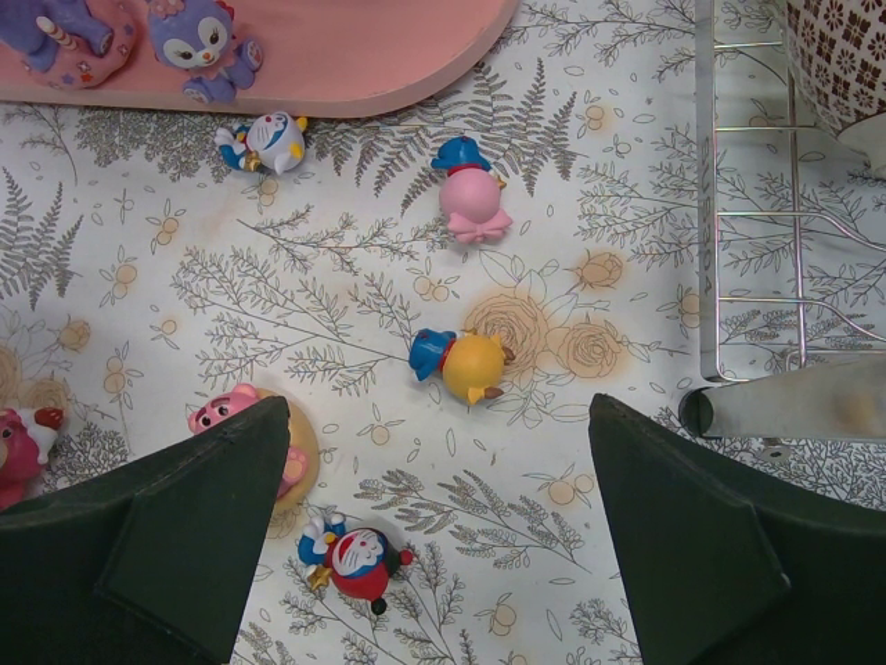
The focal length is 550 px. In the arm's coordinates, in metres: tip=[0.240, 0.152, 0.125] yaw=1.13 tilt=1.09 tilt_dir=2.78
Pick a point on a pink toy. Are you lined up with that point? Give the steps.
Pink toy: at (29, 430)
Going straight down, the gripper lands at: (479, 428)
Error right in the picture ~ -0.225 m
Error up in the picture ~ -0.001 m
Picture right, in the arm's axes = (cos(yaw), sin(yaw)) = (cos(1.13), sin(1.13)) = (0.427, 0.904)
Picture up, in the arm's axes = (-sin(yaw), cos(yaw)) = (-0.904, 0.427)
Move = error right * picture right + error up * picture up = -0.225 * (0.427, 0.904) + (-0.001) * (-0.904, 0.427) = (-0.095, -0.204) m
New position = tip + move = (0.240, 0.152) + (-0.095, -0.204) = (0.145, -0.052) m
Distance to move = sqrt((-0.095)**2 + (-0.204)**2) = 0.225 m
Lined up (within 0.02 m)? 0.225 >= 0.02, so no
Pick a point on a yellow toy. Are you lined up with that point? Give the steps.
Yellow toy: at (472, 360)
Going straight down, the gripper lands at: (479, 428)
Error right in the picture ~ 0.000 m
Error up in the picture ~ 0.028 m
Picture right, in the arm's axes = (cos(yaw), sin(yaw)) = (cos(1.13), sin(1.13)) = (0.427, 0.904)
Picture up, in the arm's axes = (-sin(yaw), cos(yaw)) = (-0.904, 0.427)
Move = error right * picture right + error up * picture up = 0.000 * (0.427, 0.904) + 0.028 * (-0.904, 0.427) = (-0.025, 0.012) m
New position = tip + move = (0.240, 0.152) + (-0.025, 0.012) = (0.215, 0.164) m
Distance to move = sqrt((-0.025)**2 + 0.012**2) = 0.028 m
Lined up (within 0.02 m)? 0.028 >= 0.02, so no
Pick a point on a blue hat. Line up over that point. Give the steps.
Blue hat: at (460, 151)
Going straight down, the gripper lands at: (479, 428)
Error right in the picture ~ -0.005 m
Error up in the picture ~ 0.130 m
Picture right, in the arm's axes = (cos(yaw), sin(yaw)) = (cos(1.13), sin(1.13)) = (0.427, 0.904)
Picture up, in the arm's axes = (-sin(yaw), cos(yaw)) = (-0.904, 0.427)
Move = error right * picture right + error up * picture up = -0.005 * (0.427, 0.904) + 0.130 * (-0.904, 0.427) = (-0.120, 0.051) m
New position = tip + move = (0.240, 0.152) + (-0.120, 0.051) = (0.120, 0.203) m
Distance to move = sqrt((-0.120)**2 + 0.051**2) = 0.130 m
Lined up before moving (within 0.02 m)? 0.130 >= 0.02, so no
